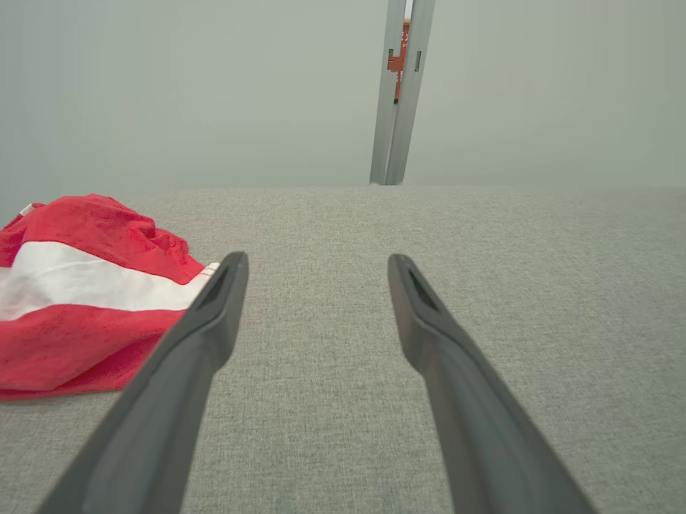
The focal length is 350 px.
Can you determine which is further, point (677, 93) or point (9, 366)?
point (677, 93)

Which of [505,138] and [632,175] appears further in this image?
[632,175]

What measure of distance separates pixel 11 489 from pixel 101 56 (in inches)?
26.28

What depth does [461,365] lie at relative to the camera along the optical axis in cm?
7.1

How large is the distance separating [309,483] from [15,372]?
16.2 centimetres

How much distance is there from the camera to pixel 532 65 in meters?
0.679

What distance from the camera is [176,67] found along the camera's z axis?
0.580m

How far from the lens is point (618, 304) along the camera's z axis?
0.280m

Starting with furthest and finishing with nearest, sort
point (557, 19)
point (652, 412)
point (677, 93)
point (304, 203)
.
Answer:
point (677, 93) > point (557, 19) > point (304, 203) > point (652, 412)

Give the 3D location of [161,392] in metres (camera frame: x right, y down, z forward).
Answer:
(-0.034, 0.026, 0.062)

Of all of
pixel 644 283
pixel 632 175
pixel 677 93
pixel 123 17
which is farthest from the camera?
pixel 632 175

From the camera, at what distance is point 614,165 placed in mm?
838

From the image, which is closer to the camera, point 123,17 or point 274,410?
point 274,410

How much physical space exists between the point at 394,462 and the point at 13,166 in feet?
2.867

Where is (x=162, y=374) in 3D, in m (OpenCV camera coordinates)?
(-0.035, 0.023, 0.065)

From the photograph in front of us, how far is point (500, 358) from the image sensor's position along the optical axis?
0.232 metres

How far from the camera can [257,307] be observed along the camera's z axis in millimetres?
249

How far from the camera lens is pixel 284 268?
11.27 inches

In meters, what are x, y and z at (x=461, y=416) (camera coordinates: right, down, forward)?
(0.021, 0.028, 0.064)

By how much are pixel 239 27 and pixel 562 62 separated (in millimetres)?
611

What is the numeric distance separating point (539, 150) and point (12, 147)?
1095 mm

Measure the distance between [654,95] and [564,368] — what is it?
0.840 metres

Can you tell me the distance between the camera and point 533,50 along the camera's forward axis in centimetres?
66.4
